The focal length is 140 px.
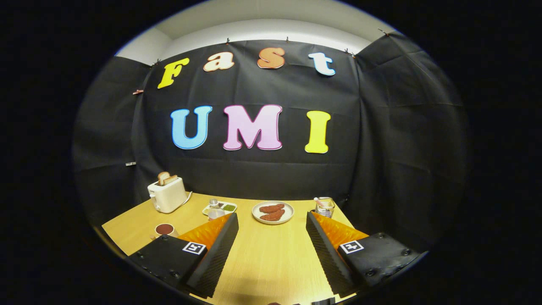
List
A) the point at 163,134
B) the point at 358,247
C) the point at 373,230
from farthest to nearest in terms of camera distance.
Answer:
the point at 163,134, the point at 373,230, the point at 358,247

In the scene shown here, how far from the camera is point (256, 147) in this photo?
31.07 inches

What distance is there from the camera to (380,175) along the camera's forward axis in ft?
2.265

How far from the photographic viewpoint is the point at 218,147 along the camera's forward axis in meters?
0.779

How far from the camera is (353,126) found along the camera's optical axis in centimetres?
81.5

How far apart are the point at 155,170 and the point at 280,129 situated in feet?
3.466

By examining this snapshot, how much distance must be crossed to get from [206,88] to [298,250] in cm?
108.0

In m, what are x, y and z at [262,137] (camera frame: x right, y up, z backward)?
(-0.069, 0.136, -0.782)

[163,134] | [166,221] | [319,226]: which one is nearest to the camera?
[319,226]

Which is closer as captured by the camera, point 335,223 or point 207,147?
point 335,223

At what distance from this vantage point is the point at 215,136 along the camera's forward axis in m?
0.768

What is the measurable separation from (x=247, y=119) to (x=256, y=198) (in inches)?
21.56

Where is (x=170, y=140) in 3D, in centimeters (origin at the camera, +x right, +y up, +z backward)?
(-72.4, 13.9, -76.3)

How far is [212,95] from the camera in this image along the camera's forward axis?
2.389 feet

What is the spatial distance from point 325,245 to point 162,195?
71.3 centimetres

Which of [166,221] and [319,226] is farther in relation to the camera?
[166,221]

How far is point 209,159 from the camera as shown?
0.788 metres

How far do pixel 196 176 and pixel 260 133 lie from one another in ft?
1.731

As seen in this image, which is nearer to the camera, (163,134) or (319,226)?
(319,226)

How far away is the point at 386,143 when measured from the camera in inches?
25.40

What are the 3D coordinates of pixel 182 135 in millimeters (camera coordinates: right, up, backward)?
(-601, 172, -757)

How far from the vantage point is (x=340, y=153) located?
0.838 meters

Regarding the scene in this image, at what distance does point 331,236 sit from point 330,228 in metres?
0.013
